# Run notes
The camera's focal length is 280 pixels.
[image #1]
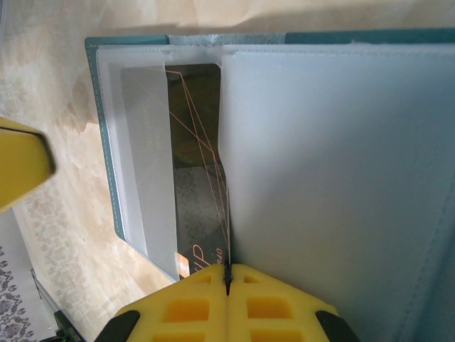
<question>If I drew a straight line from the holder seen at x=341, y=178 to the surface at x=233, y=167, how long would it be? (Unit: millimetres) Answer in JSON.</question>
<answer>{"value_mm": 30}</answer>
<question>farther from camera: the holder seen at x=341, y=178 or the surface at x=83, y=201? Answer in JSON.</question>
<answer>{"value": "surface at x=83, y=201"}</answer>
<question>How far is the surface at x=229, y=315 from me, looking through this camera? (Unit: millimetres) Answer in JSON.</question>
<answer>{"value_mm": 62}</answer>
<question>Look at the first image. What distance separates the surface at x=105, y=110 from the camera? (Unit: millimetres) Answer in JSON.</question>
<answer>{"value_mm": 129}</answer>
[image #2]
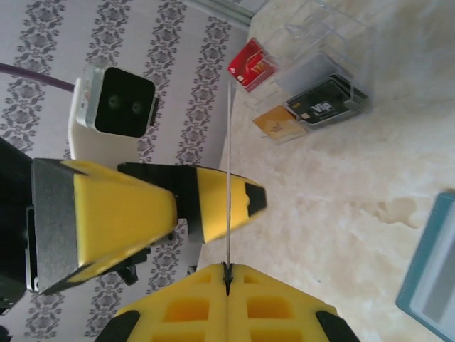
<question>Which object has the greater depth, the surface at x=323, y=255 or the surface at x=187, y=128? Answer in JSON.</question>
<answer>{"value": "surface at x=187, y=128"}</answer>
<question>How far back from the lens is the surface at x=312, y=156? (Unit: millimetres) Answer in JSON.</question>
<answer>{"value_mm": 397}</answer>
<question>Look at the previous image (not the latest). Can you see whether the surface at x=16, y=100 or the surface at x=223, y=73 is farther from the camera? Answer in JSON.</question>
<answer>{"value": "surface at x=16, y=100"}</answer>
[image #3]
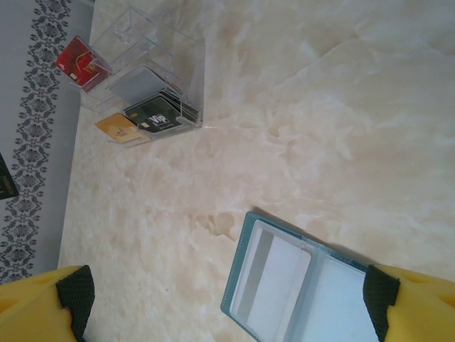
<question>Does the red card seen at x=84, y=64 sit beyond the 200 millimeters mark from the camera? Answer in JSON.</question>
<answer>{"value": true}</answer>
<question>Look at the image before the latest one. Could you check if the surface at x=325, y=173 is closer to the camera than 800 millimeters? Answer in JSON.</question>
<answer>{"value": true}</answer>
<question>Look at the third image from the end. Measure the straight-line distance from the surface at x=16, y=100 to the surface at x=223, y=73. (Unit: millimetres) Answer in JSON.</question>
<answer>{"value_mm": 300}</answer>
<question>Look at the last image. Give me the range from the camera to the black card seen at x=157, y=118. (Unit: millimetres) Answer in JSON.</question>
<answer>{"value_mm": 345}</answer>
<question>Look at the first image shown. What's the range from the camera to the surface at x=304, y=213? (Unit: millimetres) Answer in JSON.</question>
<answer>{"value_mm": 66}</answer>
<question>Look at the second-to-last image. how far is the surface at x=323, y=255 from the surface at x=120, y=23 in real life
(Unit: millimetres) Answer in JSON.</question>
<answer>{"value_mm": 702}</answer>
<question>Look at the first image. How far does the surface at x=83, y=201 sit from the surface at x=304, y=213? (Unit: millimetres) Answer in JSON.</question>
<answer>{"value_mm": 196}</answer>
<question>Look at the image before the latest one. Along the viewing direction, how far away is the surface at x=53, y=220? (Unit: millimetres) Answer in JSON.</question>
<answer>{"value_mm": 113}</answer>
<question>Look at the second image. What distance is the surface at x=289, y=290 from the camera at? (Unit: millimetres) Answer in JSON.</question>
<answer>{"value_mm": 72}</answer>
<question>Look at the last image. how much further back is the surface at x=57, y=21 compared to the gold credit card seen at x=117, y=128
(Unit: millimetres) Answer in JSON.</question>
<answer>{"value_mm": 249}</answer>
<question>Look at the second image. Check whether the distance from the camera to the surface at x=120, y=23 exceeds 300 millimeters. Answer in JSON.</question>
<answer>{"value": true}</answer>
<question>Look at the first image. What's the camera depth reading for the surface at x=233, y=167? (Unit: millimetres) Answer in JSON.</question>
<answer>{"value_mm": 77}</answer>
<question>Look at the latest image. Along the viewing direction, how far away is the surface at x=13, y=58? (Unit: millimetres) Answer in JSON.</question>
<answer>{"value_mm": 608}</answer>
